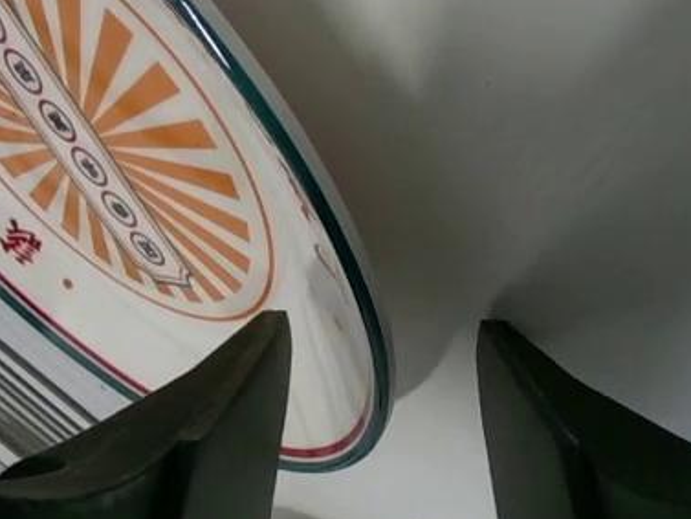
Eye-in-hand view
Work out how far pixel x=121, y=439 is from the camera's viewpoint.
0.086 metres
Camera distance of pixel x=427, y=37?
0.102 metres
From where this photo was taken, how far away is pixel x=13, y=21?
0.154 metres
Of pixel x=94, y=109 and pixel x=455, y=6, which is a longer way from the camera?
Pixel x=94, y=109
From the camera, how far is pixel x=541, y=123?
0.100 metres
